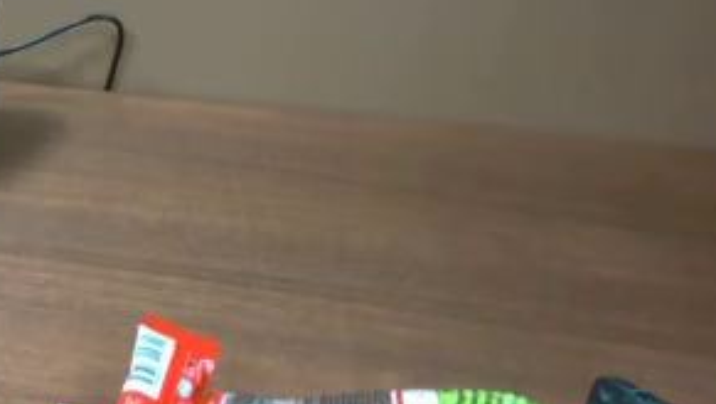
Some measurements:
Need depth of point column 8, row 250 from the camera.
a. 41.7 centimeters b. 24.6 centimeters
a. 41.7 centimeters
Check which of point column 313, row 117 and point column 557, row 343 is farther from the camera.
a. point column 557, row 343 b. point column 313, row 117
b. point column 313, row 117
At what distance from the camera does point column 540, row 141 appear?
a. 35.2 centimeters b. 64.7 centimeters
b. 64.7 centimeters
